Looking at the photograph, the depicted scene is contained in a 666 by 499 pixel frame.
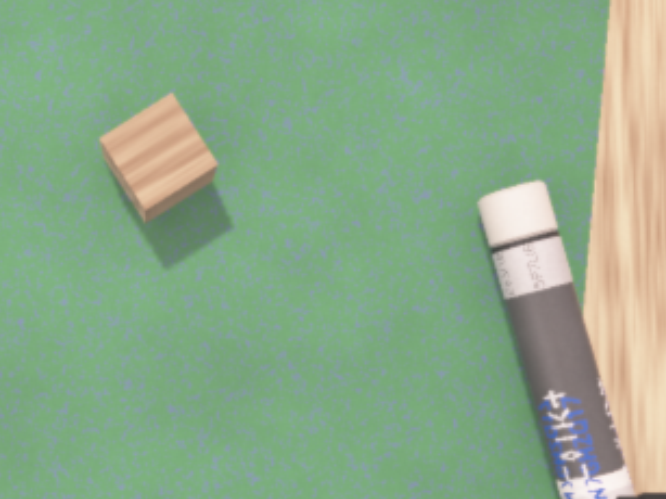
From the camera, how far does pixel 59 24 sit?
0.314m

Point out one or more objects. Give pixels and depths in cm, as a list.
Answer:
- marker (558,367): 30.7 cm
- block (159,157): 29.0 cm

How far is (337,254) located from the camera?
0.319 m

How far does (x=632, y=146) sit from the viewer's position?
338 mm

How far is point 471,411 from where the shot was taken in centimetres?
32.0

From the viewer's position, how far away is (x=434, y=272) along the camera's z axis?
0.323 m

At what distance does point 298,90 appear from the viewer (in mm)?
323
